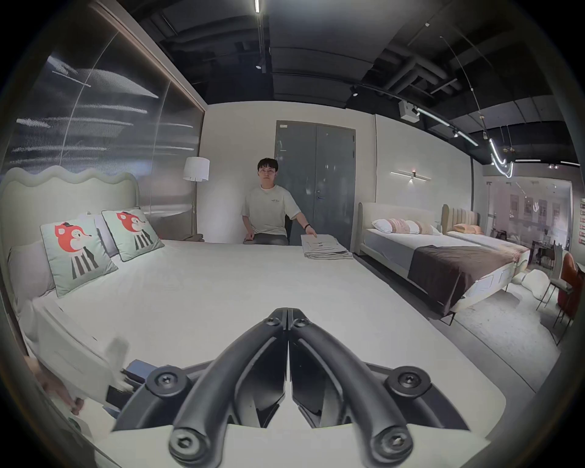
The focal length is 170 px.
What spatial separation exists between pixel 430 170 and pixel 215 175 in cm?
436.4

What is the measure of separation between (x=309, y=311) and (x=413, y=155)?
12.708 ft

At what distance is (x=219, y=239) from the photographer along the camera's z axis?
279.7 cm

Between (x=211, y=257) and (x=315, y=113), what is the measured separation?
9.697 feet

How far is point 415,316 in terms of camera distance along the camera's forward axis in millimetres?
457

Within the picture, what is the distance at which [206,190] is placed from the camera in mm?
2649

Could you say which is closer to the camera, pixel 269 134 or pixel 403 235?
pixel 403 235

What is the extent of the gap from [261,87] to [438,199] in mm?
4409

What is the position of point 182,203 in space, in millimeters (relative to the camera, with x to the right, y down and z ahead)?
(-1669, -471, 2252)

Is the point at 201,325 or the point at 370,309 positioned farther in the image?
the point at 370,309

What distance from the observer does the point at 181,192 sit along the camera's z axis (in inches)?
87.48

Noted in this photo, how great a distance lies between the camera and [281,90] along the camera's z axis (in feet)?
7.261

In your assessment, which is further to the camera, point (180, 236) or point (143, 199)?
point (180, 236)

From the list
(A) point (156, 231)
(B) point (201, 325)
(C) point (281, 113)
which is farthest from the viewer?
(C) point (281, 113)

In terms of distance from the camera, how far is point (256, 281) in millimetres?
722

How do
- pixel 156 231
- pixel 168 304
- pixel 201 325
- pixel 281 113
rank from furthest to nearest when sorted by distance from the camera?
1. pixel 281 113
2. pixel 156 231
3. pixel 168 304
4. pixel 201 325

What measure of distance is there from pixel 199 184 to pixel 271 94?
2082 mm

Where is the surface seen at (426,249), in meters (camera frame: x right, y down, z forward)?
(1.330, 0.144, 1.387)

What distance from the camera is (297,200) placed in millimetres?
2852

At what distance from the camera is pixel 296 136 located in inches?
104.50

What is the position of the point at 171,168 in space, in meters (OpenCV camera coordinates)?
(-1.652, -0.916, 1.889)

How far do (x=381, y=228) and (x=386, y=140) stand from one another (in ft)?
5.917

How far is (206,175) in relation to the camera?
208.2 cm
